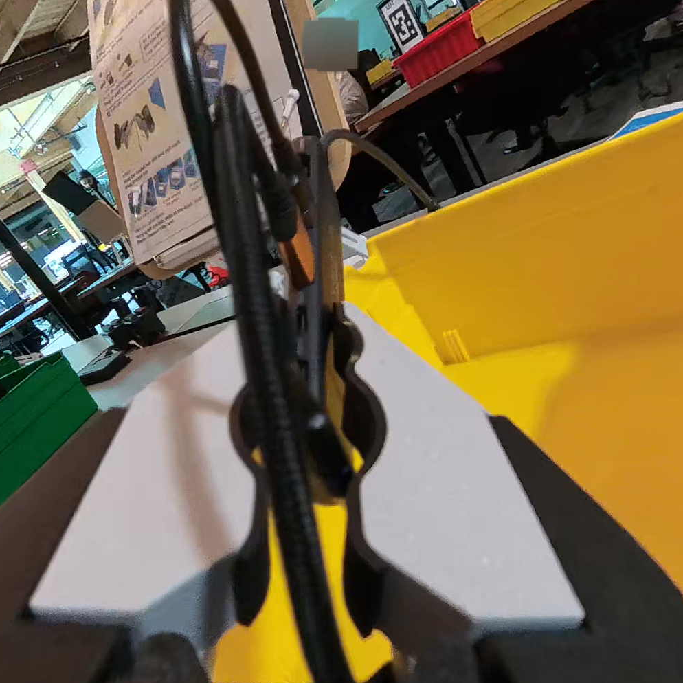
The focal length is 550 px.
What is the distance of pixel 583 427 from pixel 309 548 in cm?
22.6

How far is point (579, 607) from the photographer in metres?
0.07

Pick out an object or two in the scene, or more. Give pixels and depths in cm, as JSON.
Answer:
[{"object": "yellow bin", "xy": [651, 262], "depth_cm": 29.1}, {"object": "slim black USB hub", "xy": [318, 234], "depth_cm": 13.1}]

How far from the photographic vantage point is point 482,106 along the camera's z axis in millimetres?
2262

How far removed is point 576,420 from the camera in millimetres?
282

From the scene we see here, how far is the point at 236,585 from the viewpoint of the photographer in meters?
0.07

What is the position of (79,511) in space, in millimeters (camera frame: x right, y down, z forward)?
(-36, 23, 73)

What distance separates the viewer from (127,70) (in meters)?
0.62

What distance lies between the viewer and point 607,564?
0.233ft

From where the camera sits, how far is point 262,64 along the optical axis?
0.50 metres

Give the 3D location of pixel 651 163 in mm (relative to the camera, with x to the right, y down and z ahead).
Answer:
(141, -81, 268)

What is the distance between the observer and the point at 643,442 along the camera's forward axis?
251 millimetres
